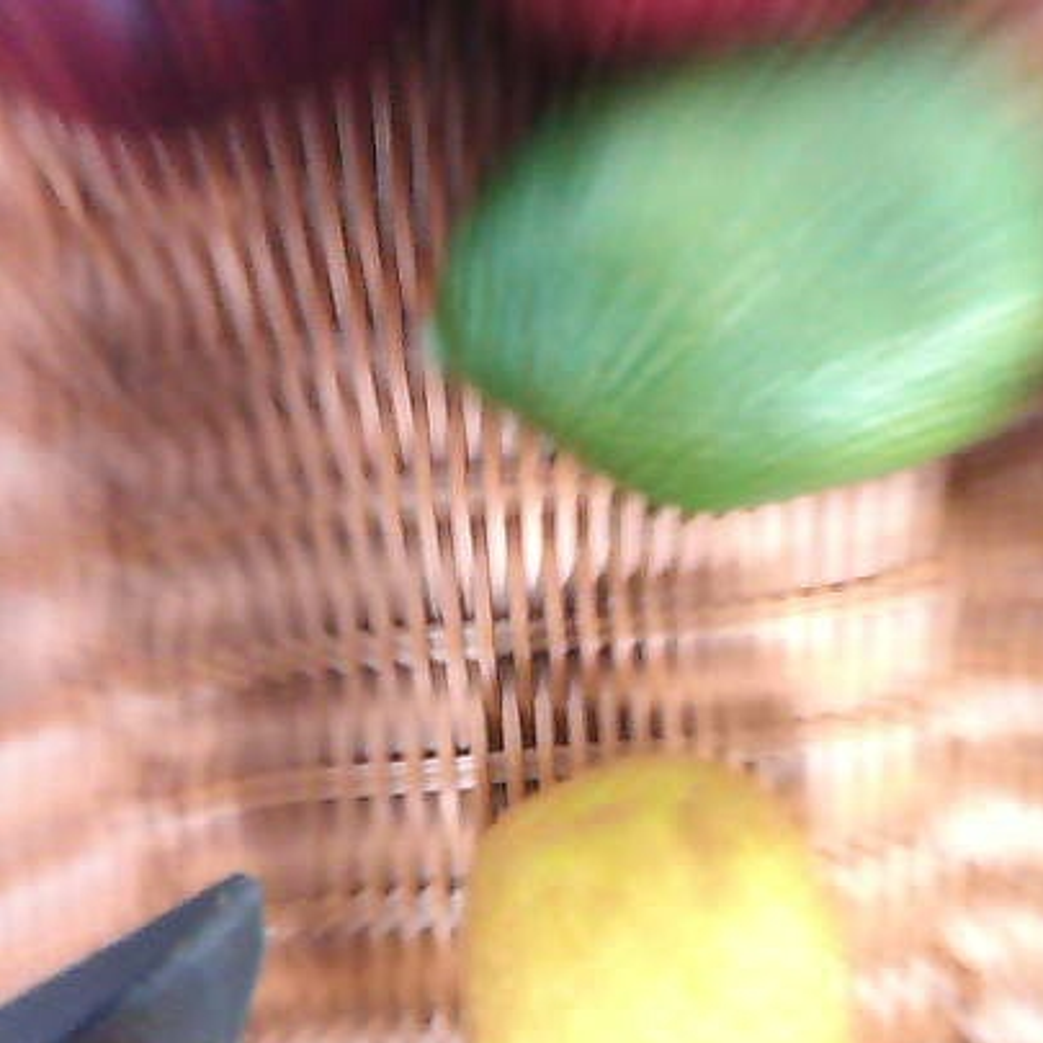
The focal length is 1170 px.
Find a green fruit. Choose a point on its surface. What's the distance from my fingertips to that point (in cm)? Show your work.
Where the fingertips would meet: pixel (685, 900), depth ≈ 12.3 cm
Green fruit: pixel (773, 258), depth ≈ 15.3 cm
Ahead = object depth - fingertip depth = 15.3 - 12.3 = 3.0 cm
Right of the fingertips ≈ 1.2 cm
Down from the fingertips ≈ -7.7 cm
Straight-line distance = √(ahead² + right² + down²) = √(3.0² + 1.2² + (-7.7)²) = 8.4 cm
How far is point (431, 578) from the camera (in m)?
0.20
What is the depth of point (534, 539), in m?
0.20
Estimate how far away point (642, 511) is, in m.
0.21
